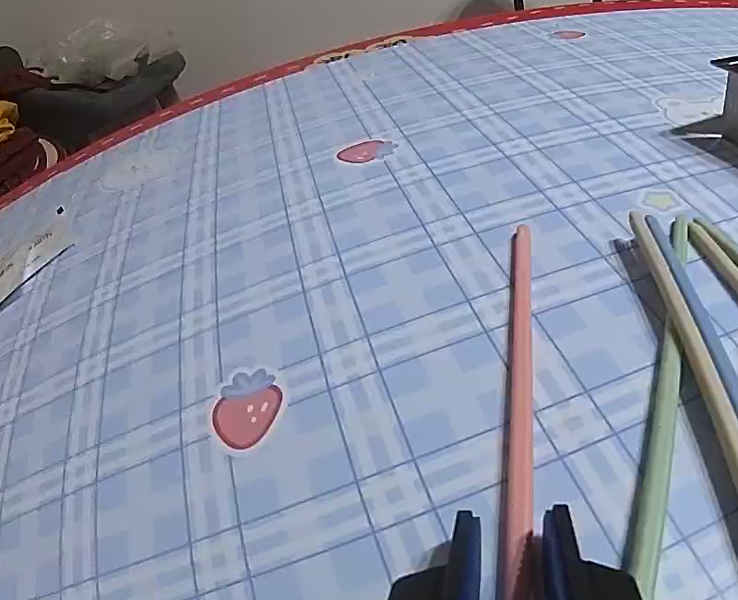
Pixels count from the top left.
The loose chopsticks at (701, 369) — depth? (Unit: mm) approx. 135 millimeters
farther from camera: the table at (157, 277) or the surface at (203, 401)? the table at (157, 277)
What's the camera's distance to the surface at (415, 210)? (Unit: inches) approx. 9.1 inches
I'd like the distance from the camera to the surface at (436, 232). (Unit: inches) approx. 8.6 inches
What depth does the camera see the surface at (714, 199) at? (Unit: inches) approx. 7.9 inches
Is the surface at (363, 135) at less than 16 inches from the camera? yep
